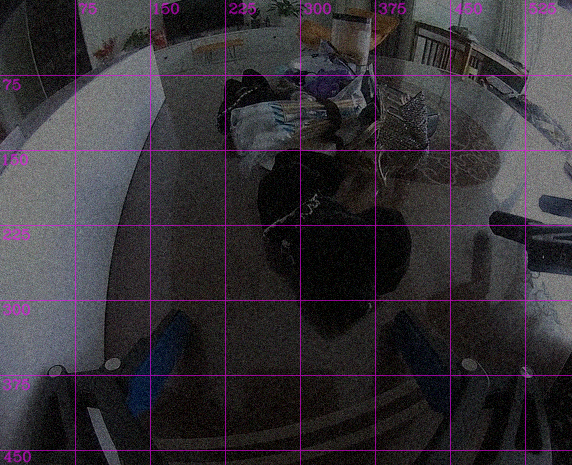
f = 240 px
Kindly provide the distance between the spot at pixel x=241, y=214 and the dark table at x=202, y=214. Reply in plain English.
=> Around 32 mm.
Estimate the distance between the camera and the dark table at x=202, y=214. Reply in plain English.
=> It's 182 mm away.
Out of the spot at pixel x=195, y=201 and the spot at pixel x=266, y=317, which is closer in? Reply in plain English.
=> The spot at pixel x=266, y=317 is closer to the camera.
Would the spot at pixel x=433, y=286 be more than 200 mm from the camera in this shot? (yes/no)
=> No.
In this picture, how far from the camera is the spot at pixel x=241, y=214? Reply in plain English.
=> I'd say 181 mm.
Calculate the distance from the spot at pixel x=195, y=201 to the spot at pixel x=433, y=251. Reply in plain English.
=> roughly 192 mm
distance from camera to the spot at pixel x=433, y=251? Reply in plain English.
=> The depth is 159 mm.
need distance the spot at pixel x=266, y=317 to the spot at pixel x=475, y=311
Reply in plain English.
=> Estimated: 148 mm.
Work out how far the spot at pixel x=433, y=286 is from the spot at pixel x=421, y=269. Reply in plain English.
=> Roughly 15 mm.
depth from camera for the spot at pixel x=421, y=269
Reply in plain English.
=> Roughly 150 mm.
